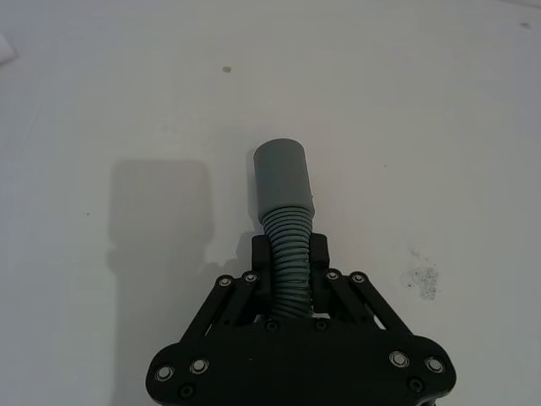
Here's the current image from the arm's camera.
The cuff @ (283,175) lies at roughly 17.4cm from the camera.
The estimated depth of the spot at (310,361) from the camera is 10.1cm.
The camera sees the spot at (437,373) at a depth of 9.5cm.
